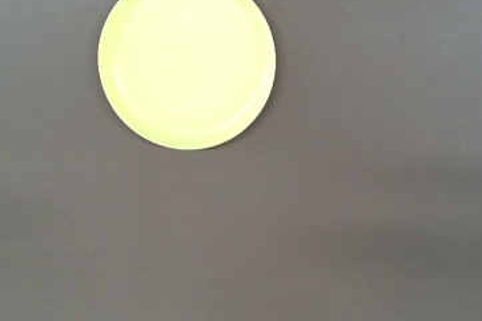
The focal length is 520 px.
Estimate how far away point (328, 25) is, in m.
0.545
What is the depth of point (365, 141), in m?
0.567
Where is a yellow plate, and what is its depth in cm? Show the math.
Location: (185, 47)
Edges: (99, 59), (274, 59)
Size in pixels = 274 - 99 = 175 px
Real size ≈ 18.6 cm
Depth = focal length × real size / size in pixels = 520 × 18.6 / 175 = 55.3 cm
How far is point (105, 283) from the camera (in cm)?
60.6
